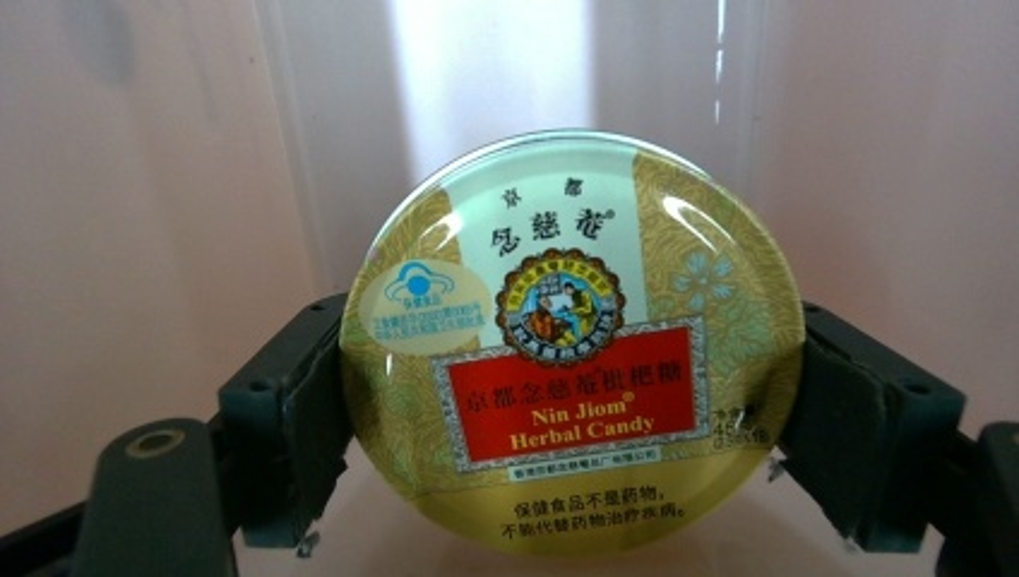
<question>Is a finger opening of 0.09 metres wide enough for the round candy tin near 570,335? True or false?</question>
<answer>True.</answer>
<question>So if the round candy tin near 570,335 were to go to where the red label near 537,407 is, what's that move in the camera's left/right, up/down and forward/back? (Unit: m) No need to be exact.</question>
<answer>0.00 metres left / 0.01 metres down / 0.00 metres forward.</answer>
